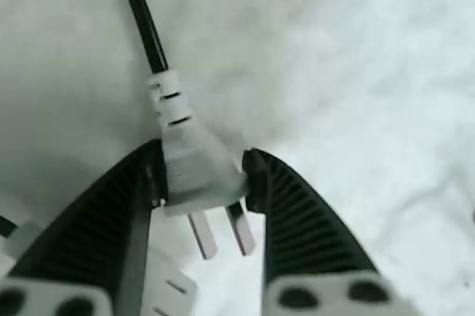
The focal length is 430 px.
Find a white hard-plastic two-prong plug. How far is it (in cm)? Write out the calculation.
Location: (204, 178)
Endpoints: (166, 167), (232, 159)
Span in pixels = sqrt((232 - 166)^2 + (167 - 159)^2) = 66 px
Real span ≈ 2.0 cm
Depth = focal length * real span / span in pixels = 430 * 2.0 / 66 = 13.0 cm
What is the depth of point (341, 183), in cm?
16.1
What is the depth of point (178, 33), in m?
0.142
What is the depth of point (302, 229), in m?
0.097
